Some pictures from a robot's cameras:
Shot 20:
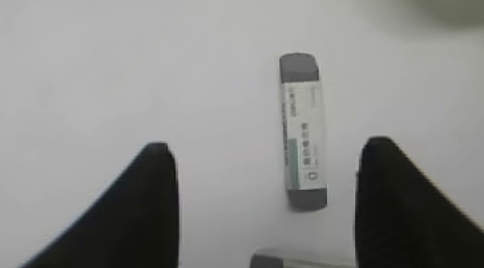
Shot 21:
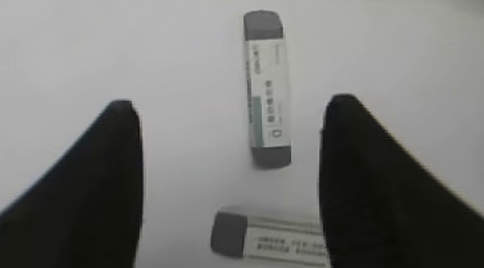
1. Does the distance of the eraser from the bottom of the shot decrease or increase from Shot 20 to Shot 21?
Increase
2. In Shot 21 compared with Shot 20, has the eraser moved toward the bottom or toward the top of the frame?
Toward the top
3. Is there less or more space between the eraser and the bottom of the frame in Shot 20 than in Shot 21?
Less
